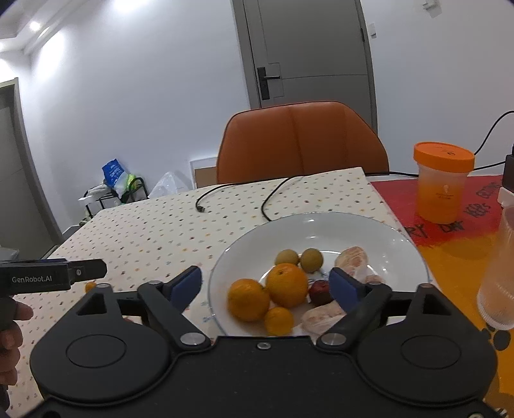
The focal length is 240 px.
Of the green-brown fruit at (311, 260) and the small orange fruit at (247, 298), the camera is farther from the green-brown fruit.
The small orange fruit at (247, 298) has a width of 35mm.
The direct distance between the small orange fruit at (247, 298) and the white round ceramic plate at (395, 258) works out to 149mm.
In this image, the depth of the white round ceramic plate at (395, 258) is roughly 212mm.
